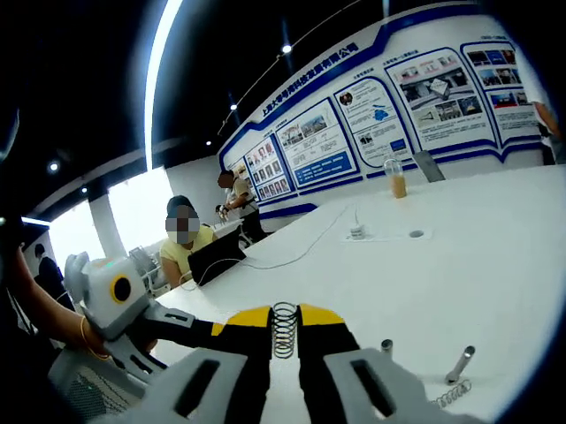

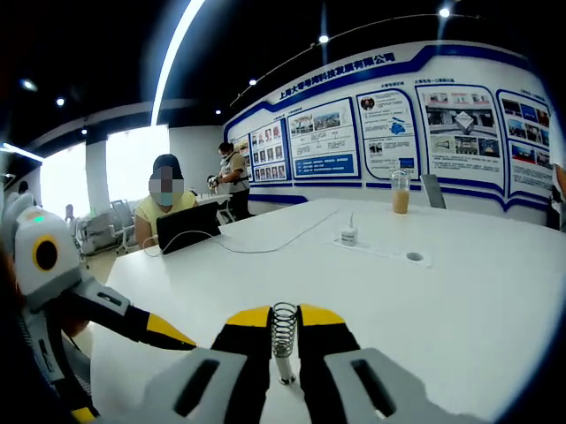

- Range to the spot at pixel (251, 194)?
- 4.14 metres
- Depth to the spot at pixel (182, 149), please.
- 3.91 metres
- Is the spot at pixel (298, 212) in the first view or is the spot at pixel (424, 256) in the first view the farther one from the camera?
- the spot at pixel (298, 212) in the first view
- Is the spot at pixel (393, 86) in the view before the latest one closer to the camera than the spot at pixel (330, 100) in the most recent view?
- yes
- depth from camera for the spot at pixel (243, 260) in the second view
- 0.42 metres
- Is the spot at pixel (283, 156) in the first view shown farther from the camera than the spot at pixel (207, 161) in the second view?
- no
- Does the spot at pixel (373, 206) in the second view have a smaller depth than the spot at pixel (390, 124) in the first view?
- yes
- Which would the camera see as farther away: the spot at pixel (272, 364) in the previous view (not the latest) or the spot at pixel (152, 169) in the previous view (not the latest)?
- the spot at pixel (152, 169) in the previous view (not the latest)
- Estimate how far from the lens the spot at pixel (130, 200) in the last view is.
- 3.19 metres
